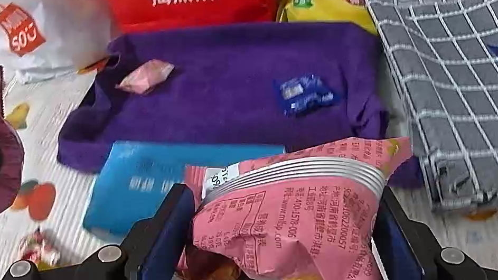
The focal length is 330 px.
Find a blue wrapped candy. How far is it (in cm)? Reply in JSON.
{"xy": [301, 94], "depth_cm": 33.6}
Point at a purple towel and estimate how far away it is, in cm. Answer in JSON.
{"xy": [233, 86], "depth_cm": 38.0}
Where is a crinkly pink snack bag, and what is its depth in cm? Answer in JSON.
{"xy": [301, 223], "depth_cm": 7.9}
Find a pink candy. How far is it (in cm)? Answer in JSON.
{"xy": [146, 76], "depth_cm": 36.7}
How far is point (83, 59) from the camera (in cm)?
44.0
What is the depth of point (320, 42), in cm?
40.3
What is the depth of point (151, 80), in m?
0.375
